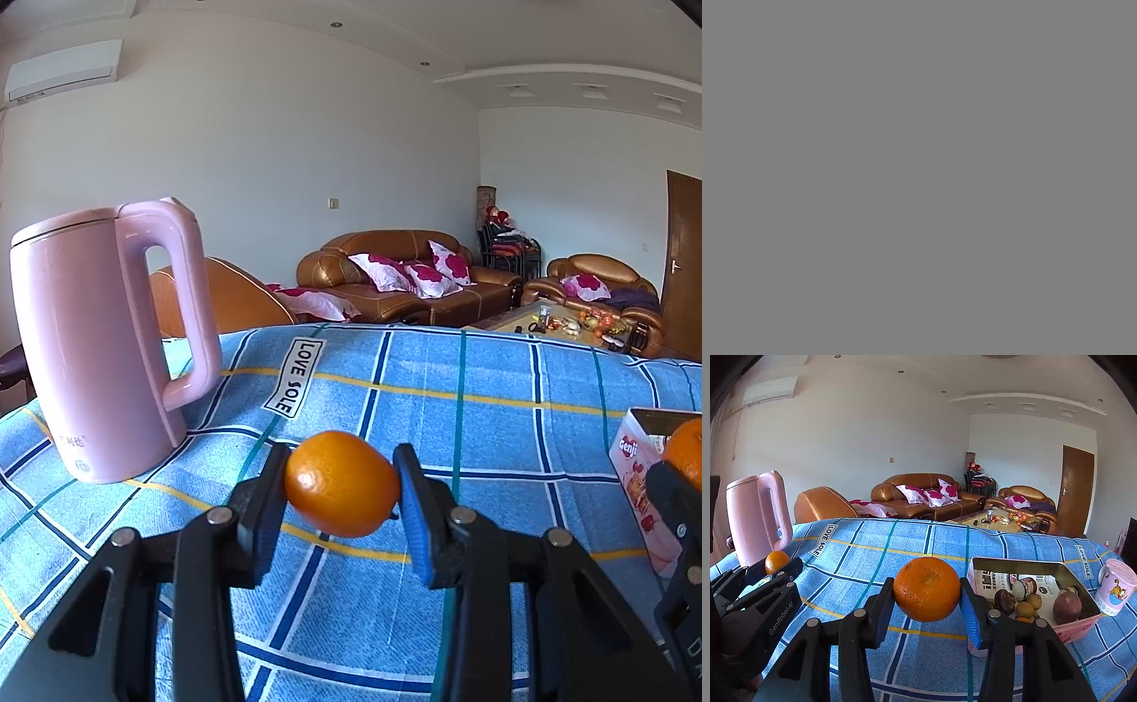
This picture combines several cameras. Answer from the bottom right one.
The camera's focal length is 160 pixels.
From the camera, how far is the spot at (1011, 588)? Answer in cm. 24.4 cm
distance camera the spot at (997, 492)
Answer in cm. 373.5 cm
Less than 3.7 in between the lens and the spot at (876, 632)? yes
